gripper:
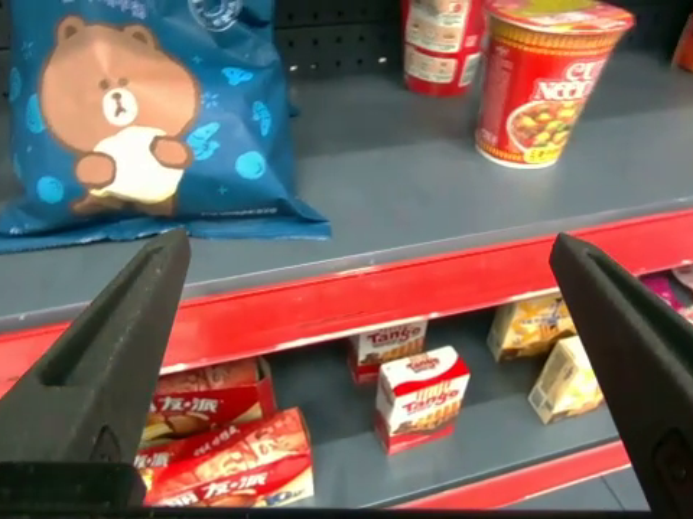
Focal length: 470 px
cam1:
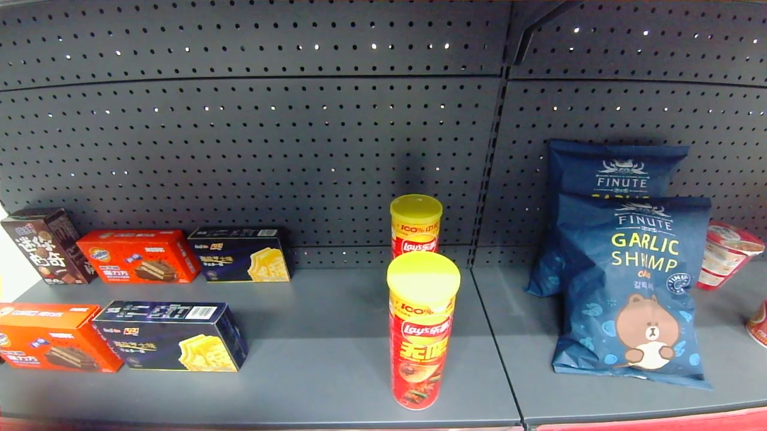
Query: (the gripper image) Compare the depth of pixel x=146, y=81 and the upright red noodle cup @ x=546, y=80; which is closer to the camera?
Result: Pixel x=146, y=81.
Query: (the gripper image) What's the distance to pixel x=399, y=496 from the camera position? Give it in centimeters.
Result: 56.8 cm.
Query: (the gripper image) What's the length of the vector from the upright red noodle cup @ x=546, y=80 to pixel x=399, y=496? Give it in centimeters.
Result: 48.2 cm.
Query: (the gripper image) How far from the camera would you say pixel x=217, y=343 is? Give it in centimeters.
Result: 27.8 cm.
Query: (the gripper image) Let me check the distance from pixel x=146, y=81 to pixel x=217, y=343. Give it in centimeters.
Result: 15.3 cm.
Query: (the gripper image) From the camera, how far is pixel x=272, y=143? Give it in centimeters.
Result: 29.7 cm.
